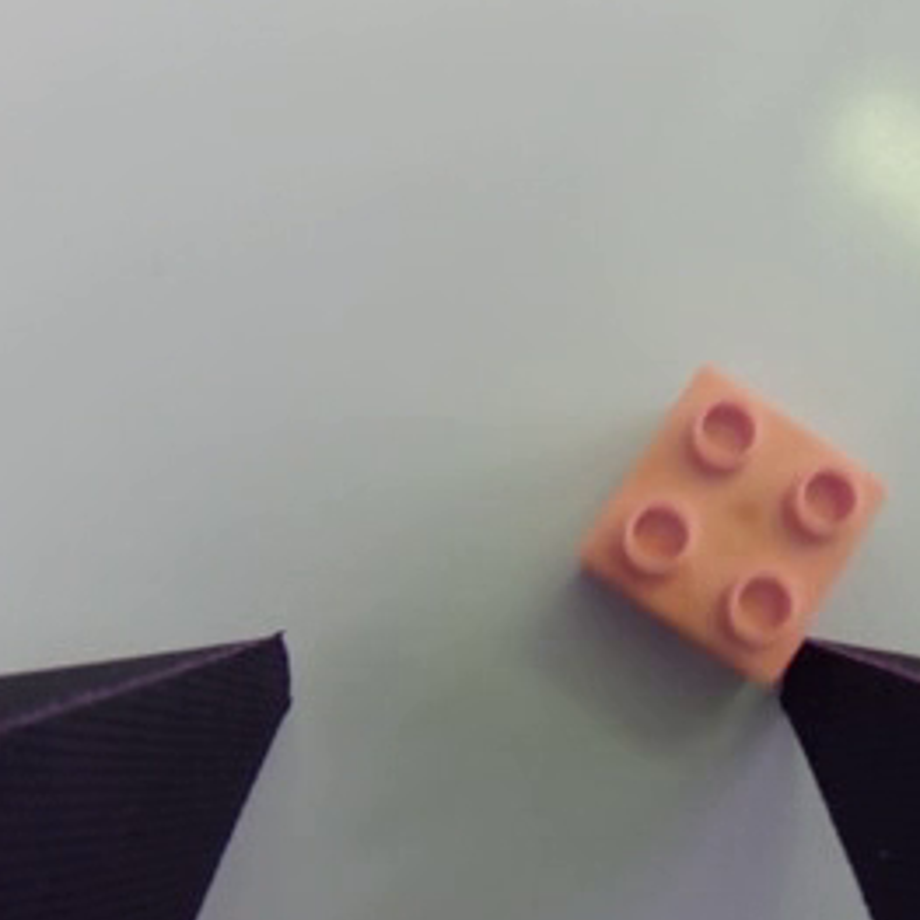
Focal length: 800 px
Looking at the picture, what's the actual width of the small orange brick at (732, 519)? The small orange brick at (732, 519): about 1.1 in.
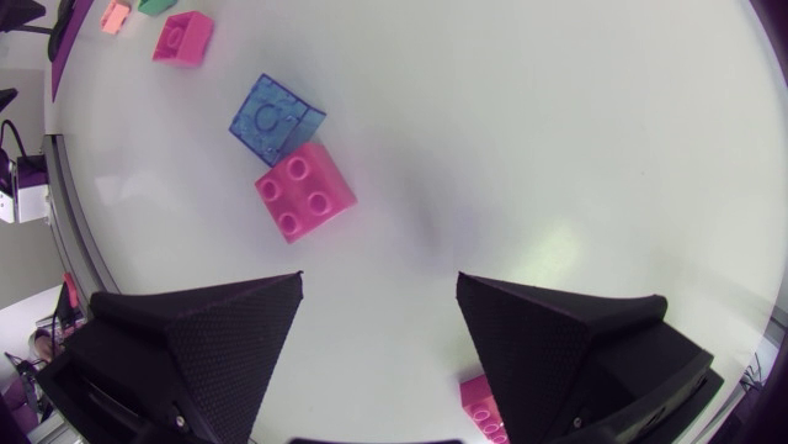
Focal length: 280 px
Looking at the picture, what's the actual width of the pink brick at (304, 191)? The pink brick at (304, 191): about 1.3 in.
